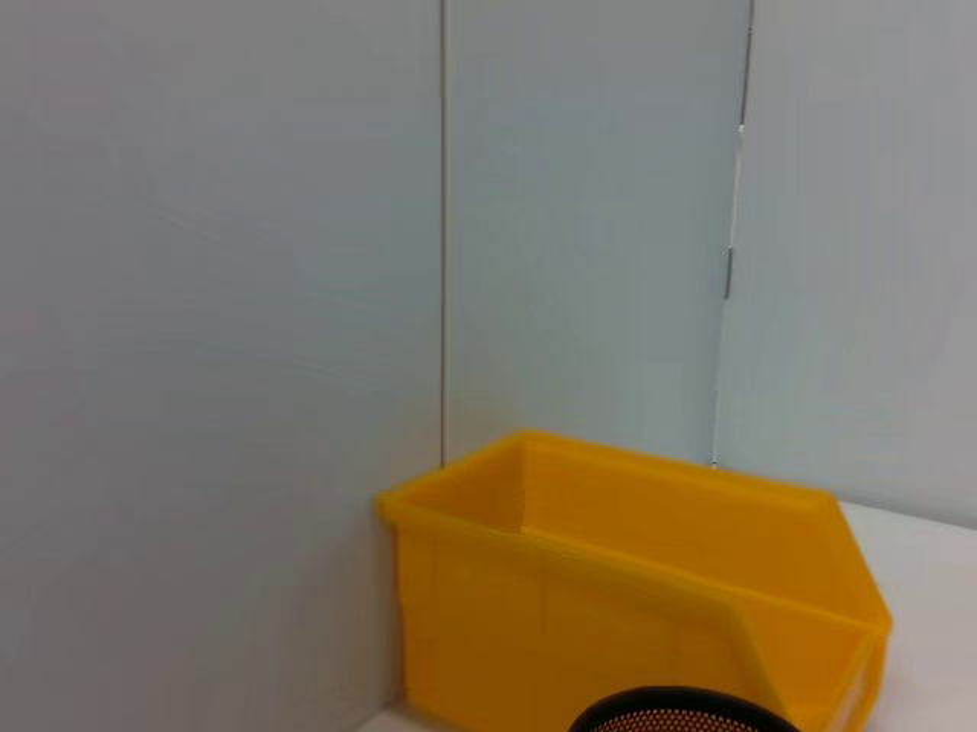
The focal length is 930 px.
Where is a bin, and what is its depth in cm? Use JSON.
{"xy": [643, 597], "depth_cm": 38.2}
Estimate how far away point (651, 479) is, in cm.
51.2
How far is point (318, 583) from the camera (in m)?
0.435
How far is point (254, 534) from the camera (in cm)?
39.7
